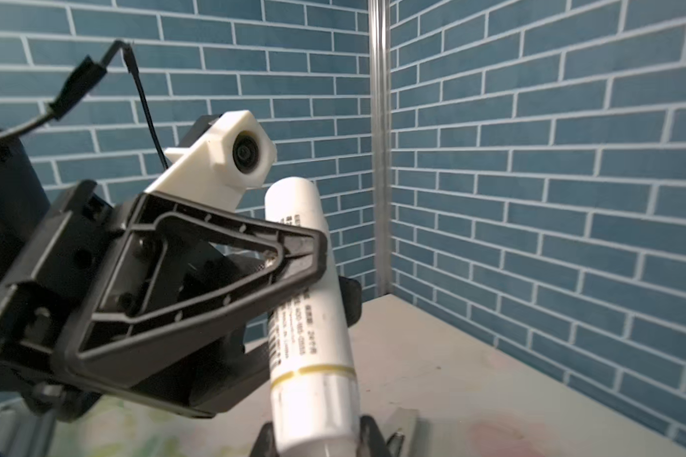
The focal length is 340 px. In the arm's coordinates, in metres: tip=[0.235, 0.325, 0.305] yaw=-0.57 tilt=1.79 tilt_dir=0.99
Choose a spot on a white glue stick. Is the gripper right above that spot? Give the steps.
White glue stick: at (307, 324)
Going straight down, the gripper lands at: (311, 435)
Offset right in the image ≈ 0.001 m
Offset up in the image ≈ 0.010 m
Image right, in the arm's axes = (cos(yaw), sin(yaw)) = (cos(-0.57), sin(-0.57)) = (0.842, -0.540)
Image up, in the arm's axes = (-sin(yaw), cos(yaw)) = (0.540, 0.842)
Move = offset right * image right + offset up * image up = 0.001 * (0.842, -0.540) + 0.010 * (0.540, 0.842) = (0.006, 0.008) m
New position = tip + move = (0.235, 0.325) + (0.006, 0.008) = (0.241, 0.333) m
Distance to move = sqrt(0.006^2 + 0.008^2) = 0.010 m
Lined up (within 0.02 m)? 0.010 < 0.02, so yes
